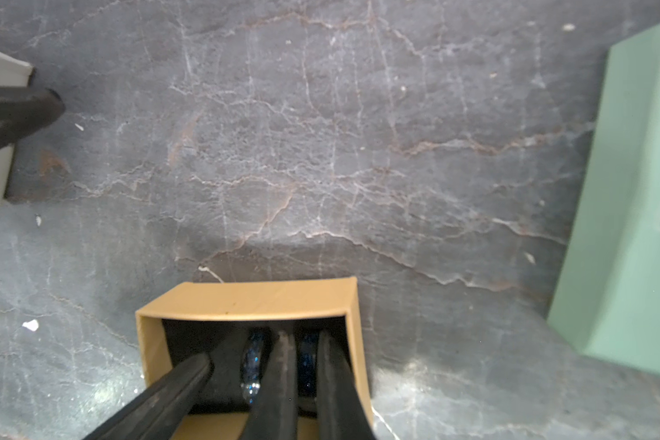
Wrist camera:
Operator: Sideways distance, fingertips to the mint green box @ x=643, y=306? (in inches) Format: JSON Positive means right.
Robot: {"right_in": 3.3}
